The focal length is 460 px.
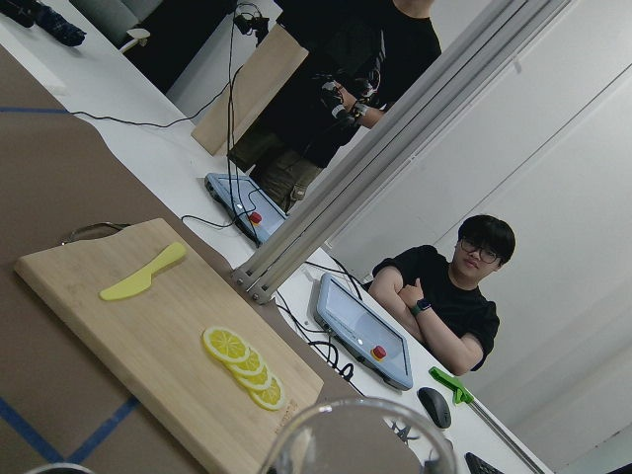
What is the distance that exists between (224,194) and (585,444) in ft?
6.197

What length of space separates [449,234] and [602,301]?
0.876 metres

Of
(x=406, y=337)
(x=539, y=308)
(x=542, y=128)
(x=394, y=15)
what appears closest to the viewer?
(x=406, y=337)

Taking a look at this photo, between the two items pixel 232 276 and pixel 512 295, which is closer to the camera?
pixel 232 276

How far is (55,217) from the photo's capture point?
1.719 ft

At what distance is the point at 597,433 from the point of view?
6.378ft

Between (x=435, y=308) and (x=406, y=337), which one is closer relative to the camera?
(x=406, y=337)

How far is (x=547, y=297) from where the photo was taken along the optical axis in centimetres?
248.2

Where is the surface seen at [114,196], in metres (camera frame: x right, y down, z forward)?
(-0.283, -0.055, 0.637)

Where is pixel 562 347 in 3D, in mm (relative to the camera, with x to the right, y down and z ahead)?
(1353, 616, 2516)

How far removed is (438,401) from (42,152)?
979 mm

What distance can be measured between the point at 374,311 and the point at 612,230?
5.864ft

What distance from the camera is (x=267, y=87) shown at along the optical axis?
1.248 meters

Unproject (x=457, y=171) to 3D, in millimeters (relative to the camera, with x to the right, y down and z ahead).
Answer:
(748, -342, 2431)

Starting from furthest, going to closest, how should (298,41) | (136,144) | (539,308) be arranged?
(539,308) > (298,41) > (136,144)

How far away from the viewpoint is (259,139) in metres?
1.627

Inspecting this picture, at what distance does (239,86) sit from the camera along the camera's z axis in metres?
1.255

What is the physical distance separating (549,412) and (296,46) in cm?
212.3

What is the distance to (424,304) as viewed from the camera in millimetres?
1517

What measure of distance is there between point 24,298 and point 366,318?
0.857 metres

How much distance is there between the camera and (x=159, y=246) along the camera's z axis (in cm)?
59.2

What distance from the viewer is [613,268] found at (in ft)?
7.821
